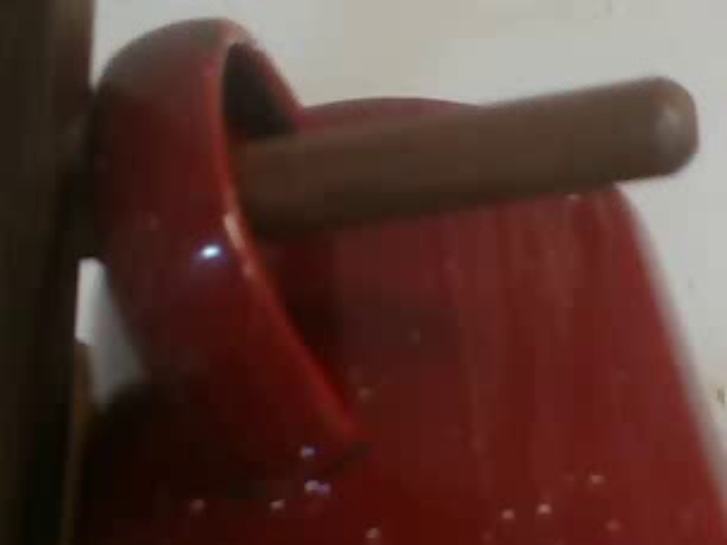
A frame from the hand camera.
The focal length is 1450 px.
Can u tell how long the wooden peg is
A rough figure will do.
0.04 m
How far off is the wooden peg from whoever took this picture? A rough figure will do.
0.14 m
